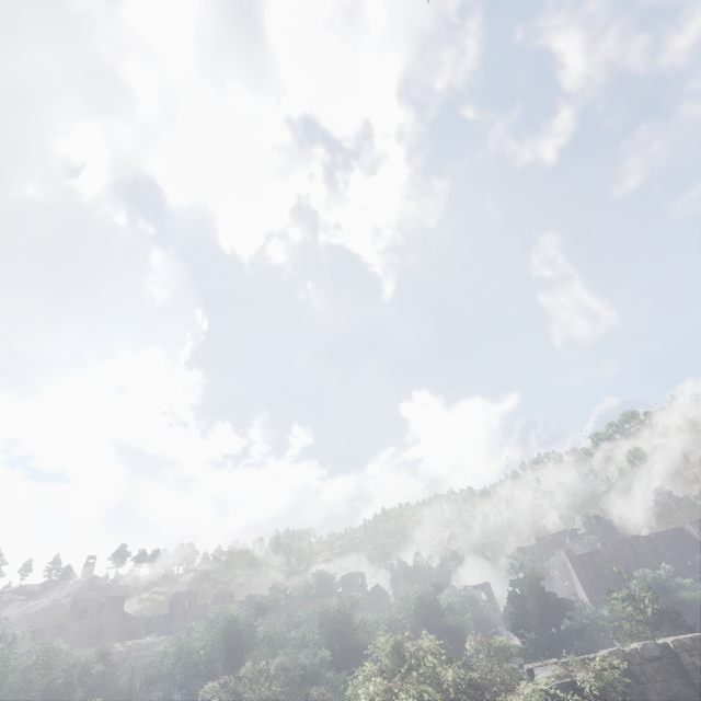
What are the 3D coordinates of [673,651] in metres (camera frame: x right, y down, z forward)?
(11.15, 10.39, 12.12)

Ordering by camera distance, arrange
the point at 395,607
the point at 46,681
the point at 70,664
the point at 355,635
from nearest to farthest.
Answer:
the point at 46,681 → the point at 70,664 → the point at 355,635 → the point at 395,607

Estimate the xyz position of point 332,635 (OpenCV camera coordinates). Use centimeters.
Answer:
(-196, 3091, 3797)

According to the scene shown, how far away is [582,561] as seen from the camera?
52062mm

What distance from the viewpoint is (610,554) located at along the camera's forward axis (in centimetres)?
5094

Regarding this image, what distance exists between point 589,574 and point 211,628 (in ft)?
170

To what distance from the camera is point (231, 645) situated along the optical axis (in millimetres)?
30750

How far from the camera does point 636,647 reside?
1242 centimetres

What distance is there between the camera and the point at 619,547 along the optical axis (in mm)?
51312

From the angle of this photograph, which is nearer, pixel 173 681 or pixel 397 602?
pixel 173 681

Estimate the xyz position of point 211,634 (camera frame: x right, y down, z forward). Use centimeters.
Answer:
(-1225, 2513, 3098)

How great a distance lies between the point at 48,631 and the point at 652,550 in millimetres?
120842

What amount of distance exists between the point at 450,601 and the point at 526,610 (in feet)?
55.3

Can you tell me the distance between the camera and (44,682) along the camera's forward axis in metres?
24.8

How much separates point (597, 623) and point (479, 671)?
4691 cm

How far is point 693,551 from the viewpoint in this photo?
54844 mm

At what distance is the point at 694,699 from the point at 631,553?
52.0 m

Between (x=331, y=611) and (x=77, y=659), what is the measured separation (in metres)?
23.8

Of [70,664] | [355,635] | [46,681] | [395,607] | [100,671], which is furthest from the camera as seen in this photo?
[395,607]

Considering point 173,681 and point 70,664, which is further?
point 173,681

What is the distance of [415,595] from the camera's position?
4138 cm

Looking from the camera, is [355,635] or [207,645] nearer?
[207,645]

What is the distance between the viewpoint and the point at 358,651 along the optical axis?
36438 mm
